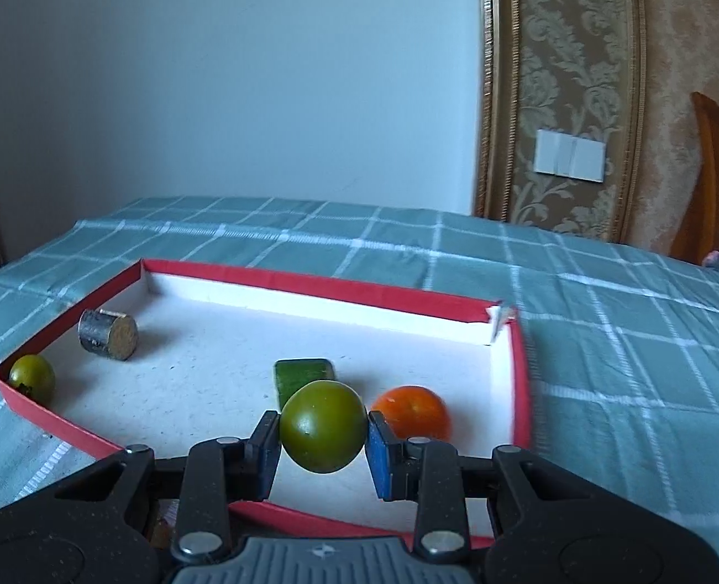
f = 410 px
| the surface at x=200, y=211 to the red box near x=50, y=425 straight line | 47.7 cm |
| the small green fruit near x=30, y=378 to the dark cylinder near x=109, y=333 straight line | 6.6 cm |
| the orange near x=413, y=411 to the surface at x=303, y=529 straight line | 7.7 cm |
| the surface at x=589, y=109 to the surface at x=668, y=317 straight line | 56.1 cm |
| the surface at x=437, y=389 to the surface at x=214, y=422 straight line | 14.0 cm |
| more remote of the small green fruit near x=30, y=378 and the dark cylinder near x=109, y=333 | the dark cylinder |
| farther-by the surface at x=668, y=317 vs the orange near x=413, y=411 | 16.6 cm |
